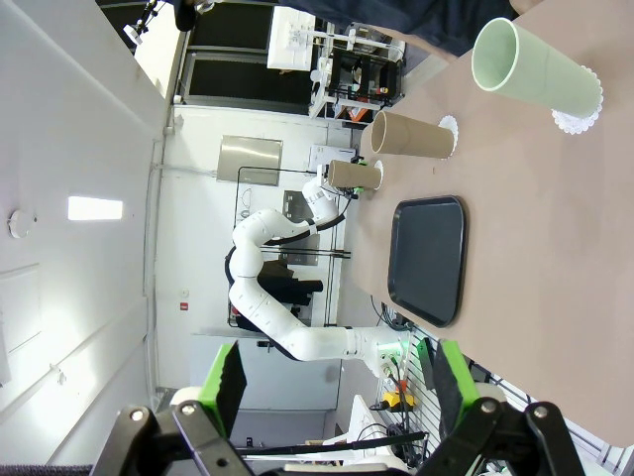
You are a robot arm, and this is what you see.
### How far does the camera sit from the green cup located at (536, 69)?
From the viewpoint of this photo, the green cup located at (536, 69) is 0.28 m away.

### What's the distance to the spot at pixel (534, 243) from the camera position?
The spot at pixel (534, 243) lies at roughly 0.45 m from the camera.

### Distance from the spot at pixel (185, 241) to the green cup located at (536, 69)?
The distance separating the green cup located at (536, 69) and the spot at pixel (185, 241) is roughly 4.74 m.

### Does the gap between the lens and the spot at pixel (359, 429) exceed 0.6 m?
yes

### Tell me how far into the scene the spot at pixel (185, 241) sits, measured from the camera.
Seen from the camera, the spot at pixel (185, 241) lies at a depth of 4.57 m.

